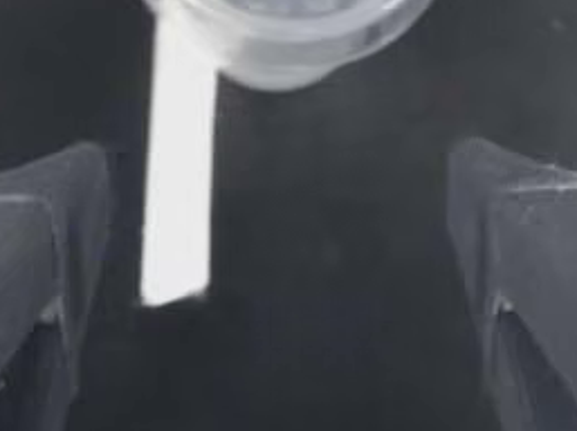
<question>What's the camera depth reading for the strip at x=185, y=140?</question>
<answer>about 21.0 cm</answer>
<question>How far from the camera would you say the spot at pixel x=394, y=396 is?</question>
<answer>about 19.9 cm</answer>
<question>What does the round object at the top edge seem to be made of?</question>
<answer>Clear or translucent plastic</answer>
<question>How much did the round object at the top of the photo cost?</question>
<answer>The photo can't show what it cost, so I can't tell.</answer>
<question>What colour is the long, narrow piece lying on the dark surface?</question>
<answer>The long, narrow piece is white.</answer>
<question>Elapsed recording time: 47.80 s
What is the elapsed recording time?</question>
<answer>The elapsed recording time is 47.80 s.</answer>
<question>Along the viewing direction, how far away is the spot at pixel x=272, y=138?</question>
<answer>about 21.1 cm</answer>
